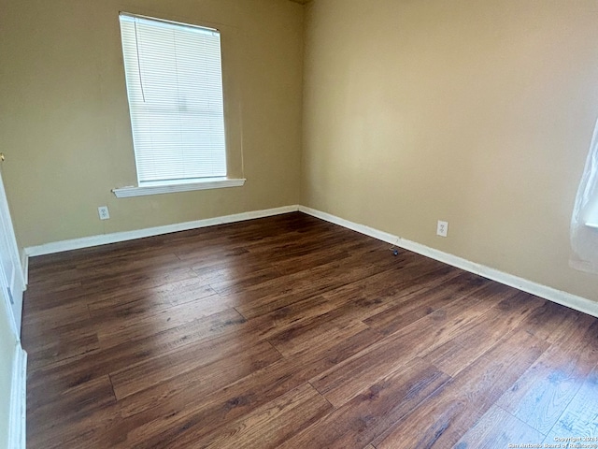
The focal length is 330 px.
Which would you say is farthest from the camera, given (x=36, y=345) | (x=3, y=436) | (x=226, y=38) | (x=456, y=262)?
(x=226, y=38)

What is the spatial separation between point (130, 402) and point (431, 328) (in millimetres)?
1572

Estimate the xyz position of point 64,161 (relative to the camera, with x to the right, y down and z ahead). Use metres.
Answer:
(-2.03, -0.55, 2.87)

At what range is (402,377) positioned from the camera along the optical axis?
1548 mm

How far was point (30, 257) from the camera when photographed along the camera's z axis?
2.82 metres

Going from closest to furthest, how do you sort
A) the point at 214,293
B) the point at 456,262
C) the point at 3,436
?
1. the point at 3,436
2. the point at 214,293
3. the point at 456,262

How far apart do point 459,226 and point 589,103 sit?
1131 millimetres

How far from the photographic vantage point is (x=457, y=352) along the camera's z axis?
1727 mm

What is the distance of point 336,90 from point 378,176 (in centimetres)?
109

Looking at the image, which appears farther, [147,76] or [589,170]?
[147,76]

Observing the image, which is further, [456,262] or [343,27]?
[343,27]

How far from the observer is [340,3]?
11.0 feet

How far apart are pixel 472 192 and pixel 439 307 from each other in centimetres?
100

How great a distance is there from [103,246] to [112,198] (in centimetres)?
46

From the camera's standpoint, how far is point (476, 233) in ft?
8.57

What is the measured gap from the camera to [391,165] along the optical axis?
315 centimetres

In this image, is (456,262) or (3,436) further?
(456,262)

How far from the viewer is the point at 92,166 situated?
2990 millimetres

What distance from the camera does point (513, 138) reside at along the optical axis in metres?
2.27

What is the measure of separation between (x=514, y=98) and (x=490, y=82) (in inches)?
8.4

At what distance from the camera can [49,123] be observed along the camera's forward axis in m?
2.74

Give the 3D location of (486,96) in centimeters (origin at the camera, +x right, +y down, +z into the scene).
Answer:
(134, -91, 237)

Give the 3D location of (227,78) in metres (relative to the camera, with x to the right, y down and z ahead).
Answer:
(-0.75, -1.54, 3.49)
